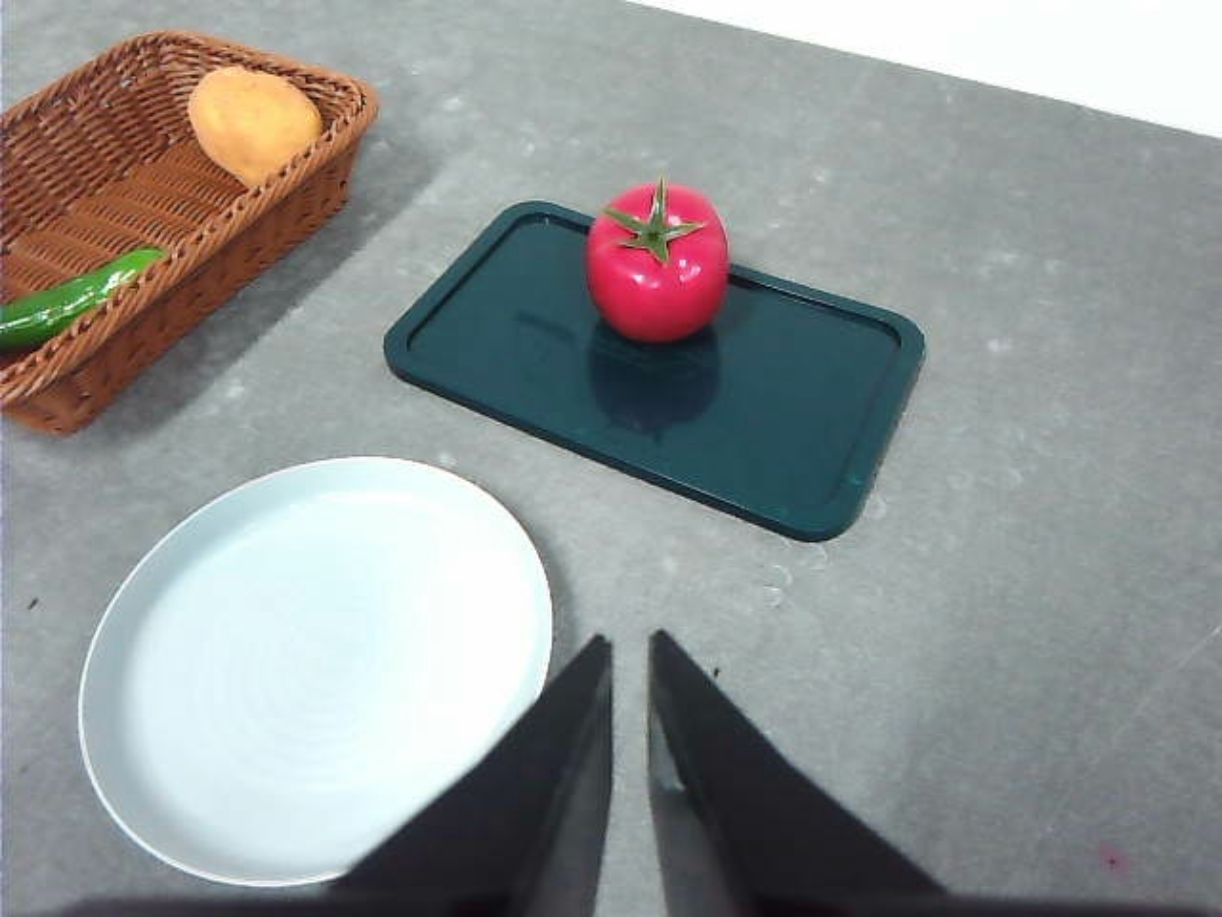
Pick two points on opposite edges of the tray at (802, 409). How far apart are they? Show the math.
Physical size: about 26.9 cm
Opposite edges: (447, 271), (888, 443)
Size in pixels = sqrt((888 - 447)^2 + (443 - 271)^2) = 473 px
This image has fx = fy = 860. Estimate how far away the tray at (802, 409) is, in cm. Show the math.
Depth = focal length * physical size / size in pixels = 860 * 26.9 / 473 = 48.9 cm
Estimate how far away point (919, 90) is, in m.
0.655
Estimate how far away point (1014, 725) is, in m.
0.351
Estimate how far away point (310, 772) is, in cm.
33.2
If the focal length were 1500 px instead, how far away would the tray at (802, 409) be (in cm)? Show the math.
Depth = focal length * physical size / size in pixels = 1500 * 26.9 / 473 = 85.3 cm
